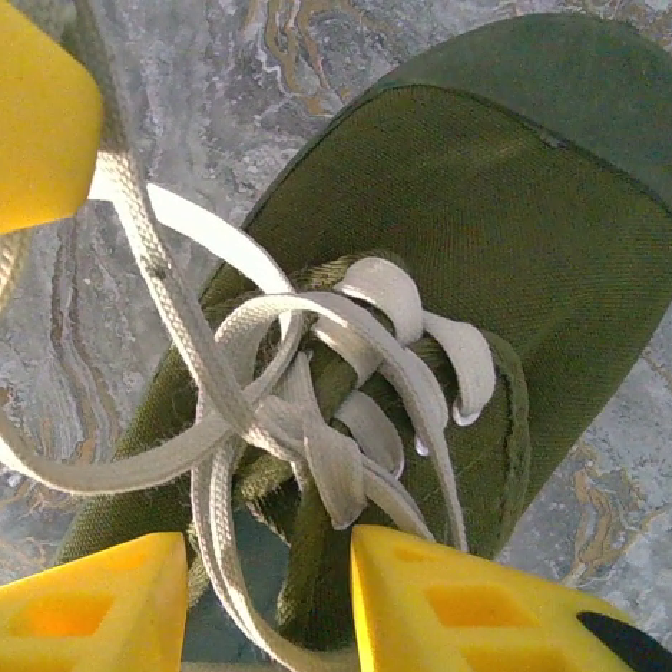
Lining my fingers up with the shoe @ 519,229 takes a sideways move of 0.059m right.
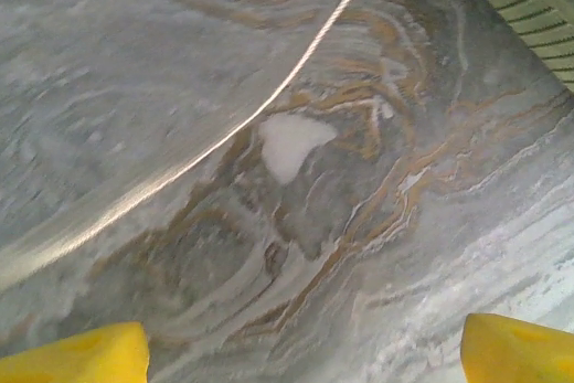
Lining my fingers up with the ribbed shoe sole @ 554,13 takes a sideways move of 0.059m right.
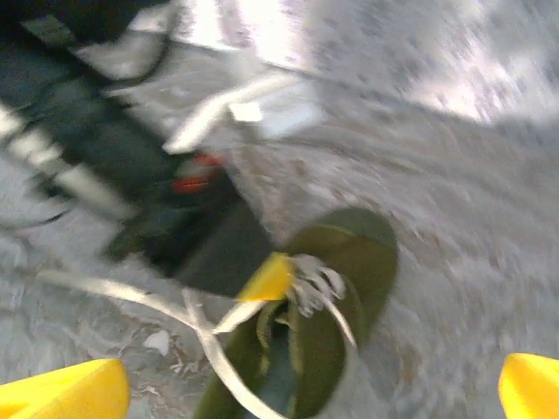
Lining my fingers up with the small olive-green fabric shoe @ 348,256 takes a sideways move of 0.031m right.
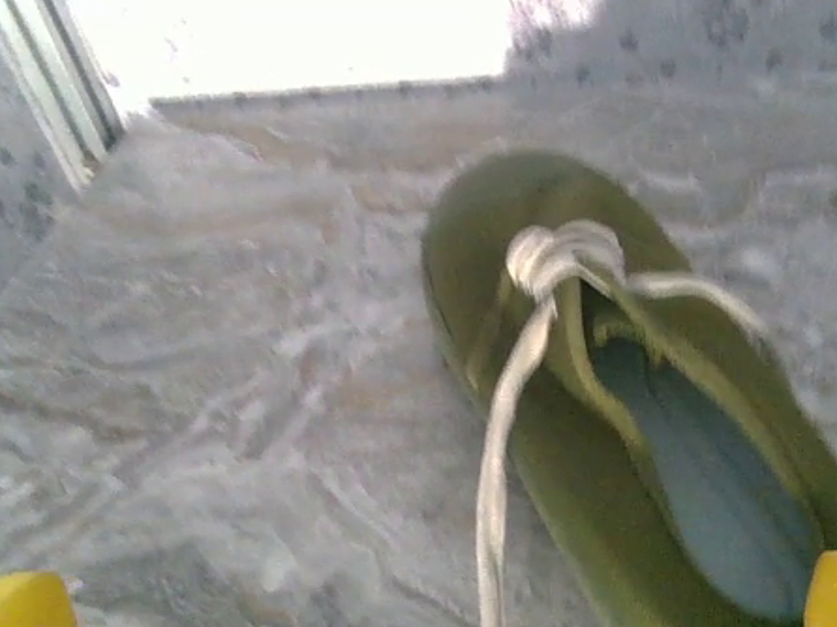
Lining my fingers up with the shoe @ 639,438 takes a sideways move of 0.062m right.
